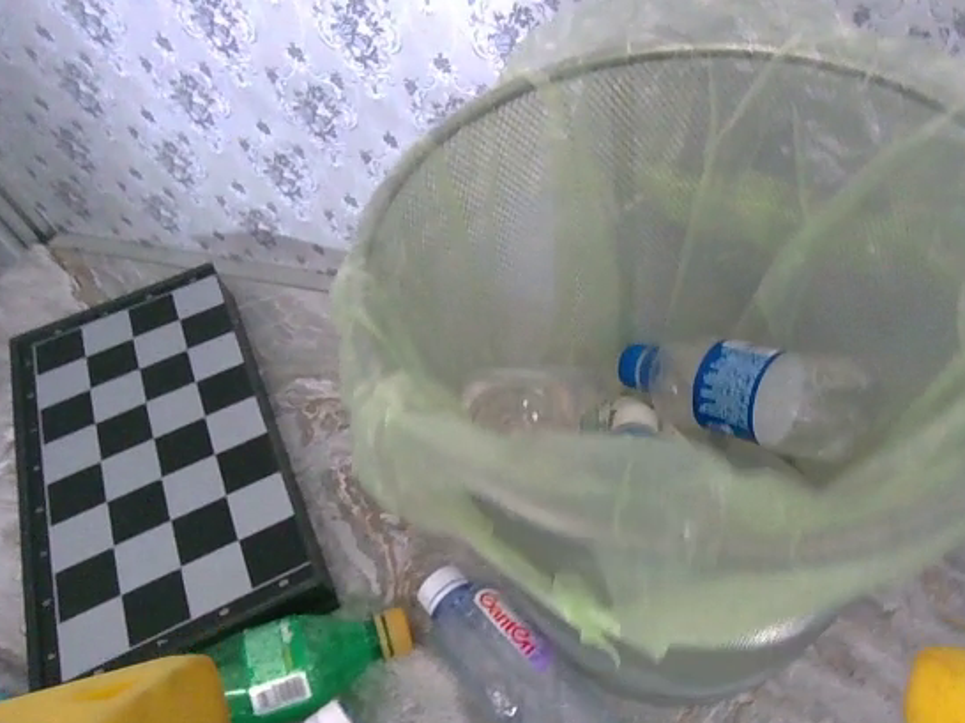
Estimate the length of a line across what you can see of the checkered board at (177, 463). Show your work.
Actual span ≈ 18.6 cm
Opposite edges: (20, 510), (276, 434)
Span in pixels = √((276 - 20)² + (510 - 434)²) = 267 px
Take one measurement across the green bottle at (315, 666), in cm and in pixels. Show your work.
Actual span ≈ 5.3 cm
Opposite edges: (301, 616), (326, 703)
Span in pixels = √((326 - 301)² + (703 - 616)²) = 91 px
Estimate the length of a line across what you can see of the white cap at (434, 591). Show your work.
Actual span ≈ 3.0 cm
Opposite edges: (421, 603), (458, 570)
Span in pixels = √((458 - 421)² + (603 - 570)²) = 50 px
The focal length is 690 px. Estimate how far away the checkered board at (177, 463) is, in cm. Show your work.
Depth = focal length · actual span / span in pixels = 690 · 18.6 / 267 = 48.1 cm
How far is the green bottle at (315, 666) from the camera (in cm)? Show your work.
Depth = focal length · actual span / span in pixels = 690 · 5.3 / 91 = 40.2 cm
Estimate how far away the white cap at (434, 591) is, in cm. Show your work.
Depth = focal length · actual span / span in pixels = 690 · 3.0 / 50 = 41.4 cm
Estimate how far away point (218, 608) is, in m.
0.437
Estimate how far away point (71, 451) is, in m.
0.517
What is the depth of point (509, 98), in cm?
30.5
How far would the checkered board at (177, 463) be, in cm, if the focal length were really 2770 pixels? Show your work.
Depth = focal length · actual span / span in pixels = 2770 · 18.6 / 267 = 193.0 cm
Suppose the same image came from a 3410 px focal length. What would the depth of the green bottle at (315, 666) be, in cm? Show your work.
Depth = focal length · actual span / span in pixels = 3410 · 5.3 / 91 = 198.6 cm
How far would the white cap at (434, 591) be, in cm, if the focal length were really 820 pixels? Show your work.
Depth = focal length · actual span / span in pixels = 820 · 3.0 / 50 = 49.2 cm
